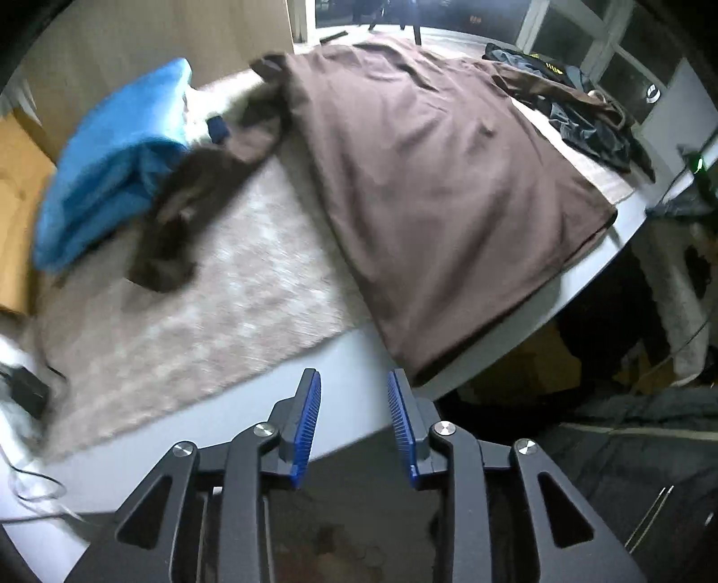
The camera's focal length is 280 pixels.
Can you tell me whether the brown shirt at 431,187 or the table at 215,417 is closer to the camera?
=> The table.
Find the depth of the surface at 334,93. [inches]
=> 13.6 inches.
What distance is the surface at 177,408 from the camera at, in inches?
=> 8.1 inches.
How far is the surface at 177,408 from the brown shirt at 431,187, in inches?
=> 13.5 inches.
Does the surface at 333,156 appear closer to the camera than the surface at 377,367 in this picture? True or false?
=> False.
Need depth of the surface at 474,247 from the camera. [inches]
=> 9.9 inches.
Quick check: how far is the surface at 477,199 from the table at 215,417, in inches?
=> 13.7 inches.
